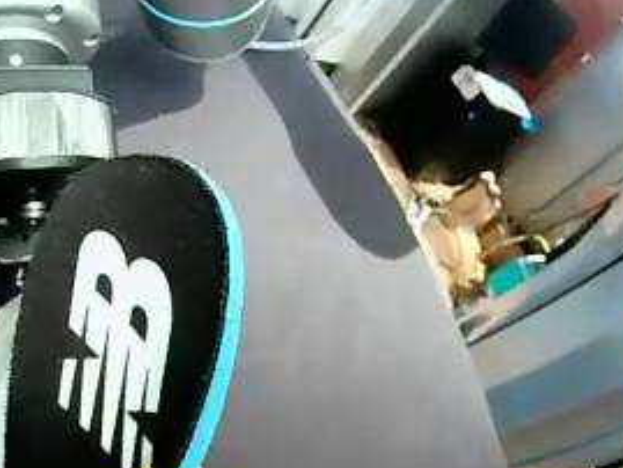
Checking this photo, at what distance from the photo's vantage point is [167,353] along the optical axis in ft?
0.354

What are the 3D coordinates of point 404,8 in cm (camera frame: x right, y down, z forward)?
(39.8, -84.6, 171.3)

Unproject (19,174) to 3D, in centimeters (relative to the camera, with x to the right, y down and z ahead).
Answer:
(-9.0, -2.1, 13.4)

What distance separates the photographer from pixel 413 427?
36.9 centimetres

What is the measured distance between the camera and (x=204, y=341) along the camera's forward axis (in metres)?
0.106

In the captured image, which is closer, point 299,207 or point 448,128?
point 299,207

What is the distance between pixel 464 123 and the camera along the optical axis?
1954 millimetres

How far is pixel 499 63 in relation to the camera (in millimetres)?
1935

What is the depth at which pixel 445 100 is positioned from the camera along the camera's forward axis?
2.012m

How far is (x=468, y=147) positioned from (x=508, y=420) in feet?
5.235

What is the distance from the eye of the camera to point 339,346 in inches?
14.36

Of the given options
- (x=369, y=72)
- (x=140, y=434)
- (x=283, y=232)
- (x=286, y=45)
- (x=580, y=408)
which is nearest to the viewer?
(x=140, y=434)

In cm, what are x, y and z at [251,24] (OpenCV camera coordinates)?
(-3.5, -14.9, 32.5)

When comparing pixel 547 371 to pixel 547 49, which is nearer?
pixel 547 371

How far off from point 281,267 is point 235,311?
263 millimetres

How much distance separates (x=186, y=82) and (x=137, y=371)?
37.4 cm

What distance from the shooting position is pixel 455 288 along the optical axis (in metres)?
1.978

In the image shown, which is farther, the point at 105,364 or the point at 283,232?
the point at 283,232

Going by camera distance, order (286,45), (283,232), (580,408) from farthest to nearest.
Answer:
(580,408) → (286,45) → (283,232)

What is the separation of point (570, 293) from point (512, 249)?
4.767 ft

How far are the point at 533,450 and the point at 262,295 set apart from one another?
2.072ft

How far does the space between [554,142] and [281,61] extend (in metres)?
1.971

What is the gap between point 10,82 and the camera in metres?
0.170
